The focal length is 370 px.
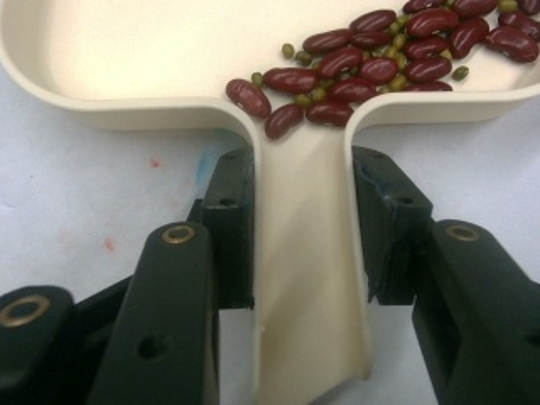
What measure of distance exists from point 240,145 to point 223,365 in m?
0.06

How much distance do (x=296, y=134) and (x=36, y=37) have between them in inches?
3.44

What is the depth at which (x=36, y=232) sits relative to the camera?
0.12 metres

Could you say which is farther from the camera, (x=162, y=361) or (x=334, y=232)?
(x=334, y=232)

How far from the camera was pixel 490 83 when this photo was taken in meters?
0.11

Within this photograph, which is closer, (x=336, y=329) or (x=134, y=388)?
(x=134, y=388)

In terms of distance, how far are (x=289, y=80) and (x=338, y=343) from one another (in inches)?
2.96

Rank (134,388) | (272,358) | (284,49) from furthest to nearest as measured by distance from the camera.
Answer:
(284,49)
(272,358)
(134,388)

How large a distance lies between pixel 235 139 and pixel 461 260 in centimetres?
7.4

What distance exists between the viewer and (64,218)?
0.393 feet

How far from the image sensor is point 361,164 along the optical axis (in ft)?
0.29

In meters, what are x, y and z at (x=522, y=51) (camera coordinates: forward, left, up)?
(0.108, -0.077, 0.046)

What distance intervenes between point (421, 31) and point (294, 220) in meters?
0.07

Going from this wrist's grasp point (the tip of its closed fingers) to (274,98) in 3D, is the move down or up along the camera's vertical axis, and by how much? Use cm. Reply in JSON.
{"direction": "up", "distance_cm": 2.8}

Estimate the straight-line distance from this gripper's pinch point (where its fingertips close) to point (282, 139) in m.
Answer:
0.01

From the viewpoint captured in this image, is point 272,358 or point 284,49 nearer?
point 272,358

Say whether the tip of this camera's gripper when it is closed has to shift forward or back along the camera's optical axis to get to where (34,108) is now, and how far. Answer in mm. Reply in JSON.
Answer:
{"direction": "forward", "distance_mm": 21}

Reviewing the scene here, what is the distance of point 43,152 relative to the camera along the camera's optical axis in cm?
12.5

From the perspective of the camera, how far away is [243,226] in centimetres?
7.0

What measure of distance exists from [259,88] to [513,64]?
0.08m

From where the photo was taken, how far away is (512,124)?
0.12 meters

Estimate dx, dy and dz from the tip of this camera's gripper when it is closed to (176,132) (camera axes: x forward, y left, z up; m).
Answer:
(0.015, 0.039, 0.019)

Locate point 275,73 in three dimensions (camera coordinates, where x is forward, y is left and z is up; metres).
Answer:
(0.109, -0.002, 0.038)

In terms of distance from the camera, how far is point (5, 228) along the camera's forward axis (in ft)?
0.40

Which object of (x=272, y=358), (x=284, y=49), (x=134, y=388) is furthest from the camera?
(x=284, y=49)

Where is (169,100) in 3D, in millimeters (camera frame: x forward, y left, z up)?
(94, 26, 26)

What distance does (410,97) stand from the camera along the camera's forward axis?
0.311 feet
